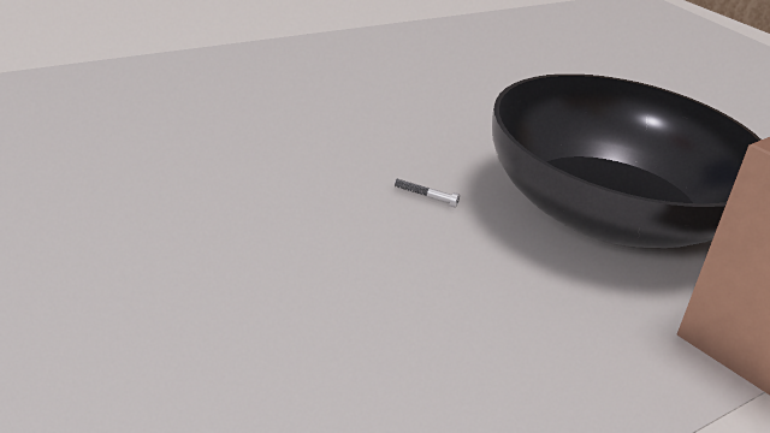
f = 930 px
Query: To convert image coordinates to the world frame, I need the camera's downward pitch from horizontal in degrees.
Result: around 31°
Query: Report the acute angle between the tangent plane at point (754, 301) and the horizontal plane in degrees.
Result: around 90°
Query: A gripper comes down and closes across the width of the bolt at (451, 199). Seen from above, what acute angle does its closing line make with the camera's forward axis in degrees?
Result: around 20°
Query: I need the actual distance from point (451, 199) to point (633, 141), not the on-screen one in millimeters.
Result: around 80 mm
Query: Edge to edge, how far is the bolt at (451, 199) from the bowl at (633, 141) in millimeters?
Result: around 16 mm
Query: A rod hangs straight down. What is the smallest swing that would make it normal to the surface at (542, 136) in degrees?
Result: around 43°
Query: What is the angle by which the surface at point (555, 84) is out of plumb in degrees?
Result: around 5°
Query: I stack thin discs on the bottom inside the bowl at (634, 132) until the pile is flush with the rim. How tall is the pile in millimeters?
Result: around 24 mm
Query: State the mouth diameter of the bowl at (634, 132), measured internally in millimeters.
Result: around 86 mm
